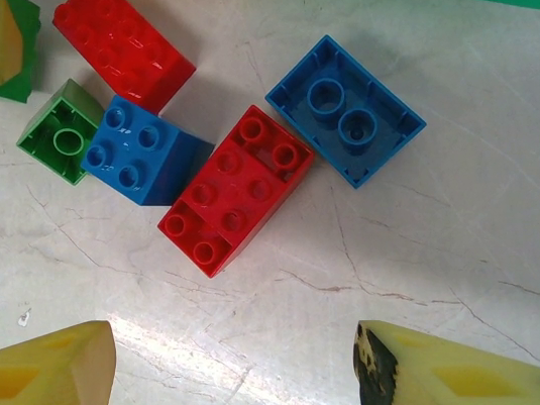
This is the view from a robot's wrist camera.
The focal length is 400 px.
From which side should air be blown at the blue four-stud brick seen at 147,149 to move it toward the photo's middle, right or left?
left
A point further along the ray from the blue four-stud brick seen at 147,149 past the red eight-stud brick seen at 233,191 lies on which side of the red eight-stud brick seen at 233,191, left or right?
right
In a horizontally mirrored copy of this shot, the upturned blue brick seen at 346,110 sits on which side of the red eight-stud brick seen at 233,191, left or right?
left
